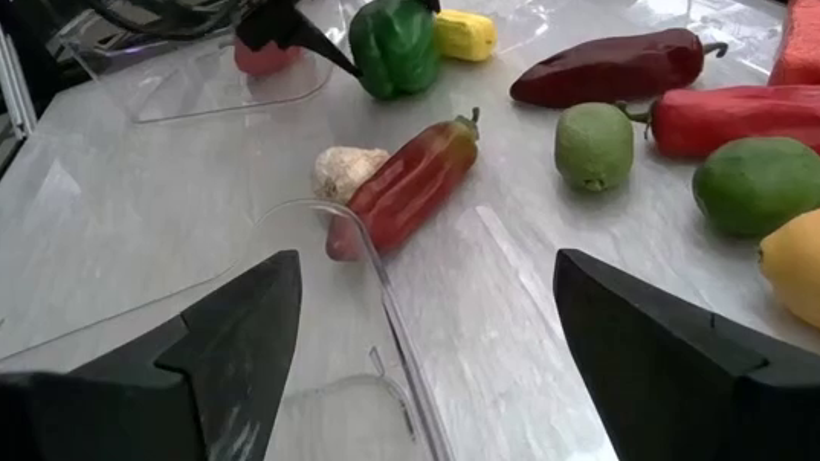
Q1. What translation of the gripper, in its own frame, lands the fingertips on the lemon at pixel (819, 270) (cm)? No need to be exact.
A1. You'd move 16 centimetres to the right, 4 centimetres down and 7 centimetres forward.

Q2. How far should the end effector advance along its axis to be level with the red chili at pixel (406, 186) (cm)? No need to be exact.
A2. That'd be 18 centimetres.

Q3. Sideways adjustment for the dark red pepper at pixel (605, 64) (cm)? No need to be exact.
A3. From here, 14 centimetres to the right.

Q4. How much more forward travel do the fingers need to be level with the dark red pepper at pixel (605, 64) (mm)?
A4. The dark red pepper at pixel (605, 64): 252 millimetres.

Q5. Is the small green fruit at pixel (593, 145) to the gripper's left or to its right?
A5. Confirmed: right.

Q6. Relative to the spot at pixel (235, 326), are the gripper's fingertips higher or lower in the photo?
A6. The gripper's fingertips are higher in the photo.

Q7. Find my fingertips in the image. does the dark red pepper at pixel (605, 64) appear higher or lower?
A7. In the image, the dark red pepper at pixel (605, 64) appears higher than the fingertips.

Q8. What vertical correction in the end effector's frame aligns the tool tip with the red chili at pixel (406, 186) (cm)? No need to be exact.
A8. The gripper should go 5 centimetres down.

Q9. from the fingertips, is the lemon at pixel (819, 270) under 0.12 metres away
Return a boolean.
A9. false

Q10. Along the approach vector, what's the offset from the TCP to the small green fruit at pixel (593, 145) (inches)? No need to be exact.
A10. I'd say 7 inches.

